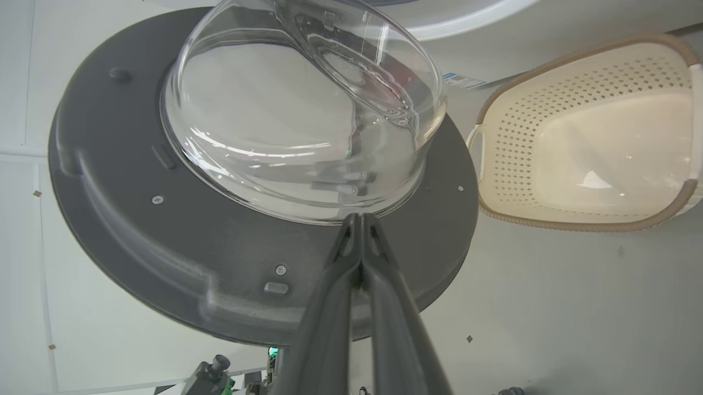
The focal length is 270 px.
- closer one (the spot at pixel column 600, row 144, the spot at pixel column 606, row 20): spot at pixel column 606, row 20
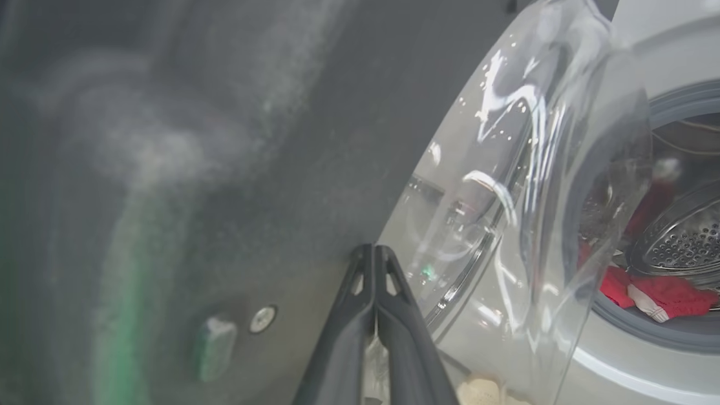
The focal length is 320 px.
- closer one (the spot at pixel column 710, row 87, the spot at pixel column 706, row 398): spot at pixel column 710, row 87
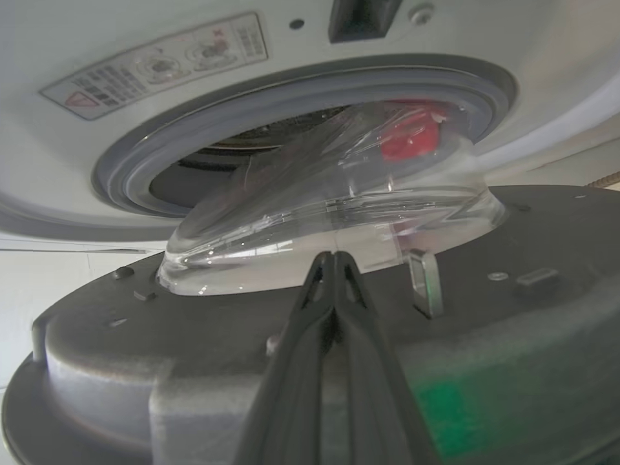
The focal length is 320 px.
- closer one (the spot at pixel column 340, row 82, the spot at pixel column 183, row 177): spot at pixel column 340, row 82
